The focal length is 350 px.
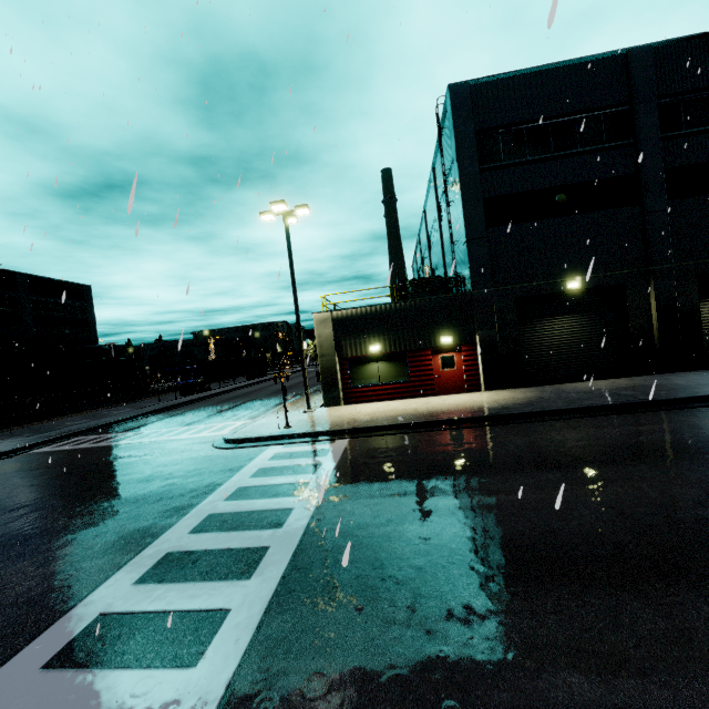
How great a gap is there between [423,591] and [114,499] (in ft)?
28.0

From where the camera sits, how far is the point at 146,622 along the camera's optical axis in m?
4.50

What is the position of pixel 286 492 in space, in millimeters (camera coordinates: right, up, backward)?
(-1584, -3207, -8242)

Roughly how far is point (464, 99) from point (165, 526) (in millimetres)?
20684

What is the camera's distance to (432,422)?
1246 centimetres

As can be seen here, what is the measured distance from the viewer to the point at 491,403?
1424 centimetres

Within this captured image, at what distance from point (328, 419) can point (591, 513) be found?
34.6ft

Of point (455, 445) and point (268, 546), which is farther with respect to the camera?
point (455, 445)

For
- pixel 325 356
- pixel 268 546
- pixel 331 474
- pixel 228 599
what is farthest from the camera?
pixel 325 356

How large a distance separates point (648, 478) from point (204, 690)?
7.90 metres

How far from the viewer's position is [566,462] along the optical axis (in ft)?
26.3

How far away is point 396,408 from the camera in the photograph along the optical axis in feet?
51.8

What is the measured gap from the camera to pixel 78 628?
14.9ft

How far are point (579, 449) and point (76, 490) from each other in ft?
45.3

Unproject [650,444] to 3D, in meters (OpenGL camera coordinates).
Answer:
(7.10, -2.16, -8.49)

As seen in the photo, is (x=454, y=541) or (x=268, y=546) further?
(x=268, y=546)

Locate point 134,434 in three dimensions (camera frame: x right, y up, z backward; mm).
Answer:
(-11515, -4206, -18562)

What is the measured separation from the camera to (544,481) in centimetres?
720

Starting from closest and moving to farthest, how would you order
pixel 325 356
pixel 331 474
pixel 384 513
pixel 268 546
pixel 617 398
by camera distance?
1. pixel 268 546
2. pixel 384 513
3. pixel 331 474
4. pixel 617 398
5. pixel 325 356

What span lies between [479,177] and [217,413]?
2006 centimetres

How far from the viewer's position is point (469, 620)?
3.92m

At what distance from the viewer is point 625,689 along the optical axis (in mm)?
3002

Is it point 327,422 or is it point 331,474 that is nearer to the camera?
point 331,474
